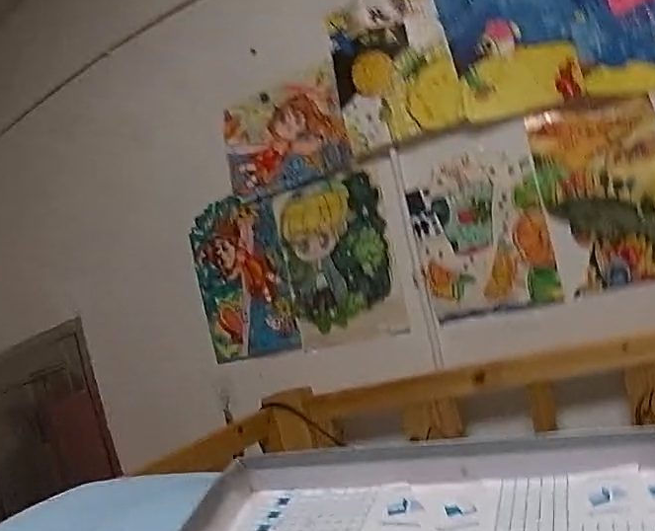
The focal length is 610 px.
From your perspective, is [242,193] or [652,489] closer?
[652,489]

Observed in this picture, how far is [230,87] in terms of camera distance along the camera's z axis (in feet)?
4.742

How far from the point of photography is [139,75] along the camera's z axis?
5.198 ft

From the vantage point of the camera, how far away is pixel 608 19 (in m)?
1.062

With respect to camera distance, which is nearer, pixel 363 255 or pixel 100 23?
pixel 363 255

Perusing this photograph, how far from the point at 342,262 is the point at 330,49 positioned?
485 mm

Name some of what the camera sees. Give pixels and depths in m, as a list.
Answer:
- wall [491, 124]: 1.169 m

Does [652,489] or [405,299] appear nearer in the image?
[652,489]

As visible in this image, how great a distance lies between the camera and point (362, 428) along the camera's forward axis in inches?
50.12

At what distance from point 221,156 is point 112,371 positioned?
2.222ft

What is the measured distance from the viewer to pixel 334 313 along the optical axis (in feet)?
4.347

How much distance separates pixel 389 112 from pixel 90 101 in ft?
3.108

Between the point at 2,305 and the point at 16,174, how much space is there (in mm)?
436

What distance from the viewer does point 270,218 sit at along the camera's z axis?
139.4cm

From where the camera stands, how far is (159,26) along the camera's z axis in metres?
1.559

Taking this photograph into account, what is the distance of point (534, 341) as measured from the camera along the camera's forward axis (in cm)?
113.6

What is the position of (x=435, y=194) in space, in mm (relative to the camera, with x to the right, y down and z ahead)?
(213, -145, 1222)

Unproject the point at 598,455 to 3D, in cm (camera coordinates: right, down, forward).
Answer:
(19.2, 13.3, 38.9)
